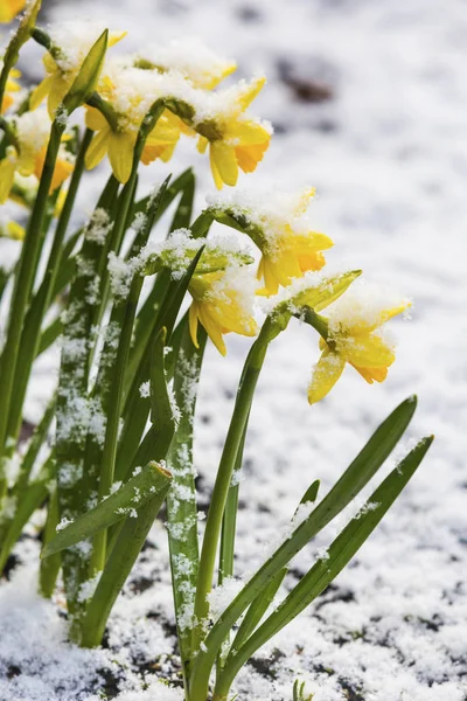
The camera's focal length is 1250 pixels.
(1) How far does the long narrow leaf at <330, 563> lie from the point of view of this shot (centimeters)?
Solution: 56.5
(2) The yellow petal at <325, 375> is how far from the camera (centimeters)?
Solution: 53.4
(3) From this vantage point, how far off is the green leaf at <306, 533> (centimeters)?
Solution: 52.7
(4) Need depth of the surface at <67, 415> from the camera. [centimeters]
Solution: 64.3
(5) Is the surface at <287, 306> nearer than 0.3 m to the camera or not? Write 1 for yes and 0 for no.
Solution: 0
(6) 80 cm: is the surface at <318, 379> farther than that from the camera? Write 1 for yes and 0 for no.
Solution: 0
